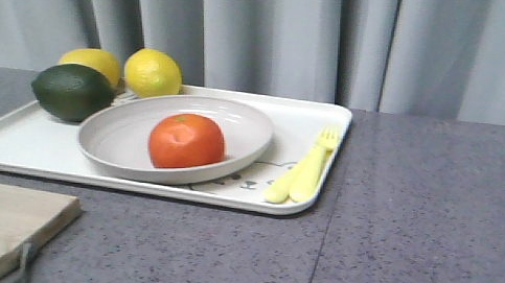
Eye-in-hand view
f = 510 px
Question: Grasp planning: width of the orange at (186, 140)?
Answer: ~6.7 centimetres

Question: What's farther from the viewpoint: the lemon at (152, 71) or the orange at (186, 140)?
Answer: the lemon

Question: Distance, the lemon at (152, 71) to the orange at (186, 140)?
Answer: ~21.2 centimetres

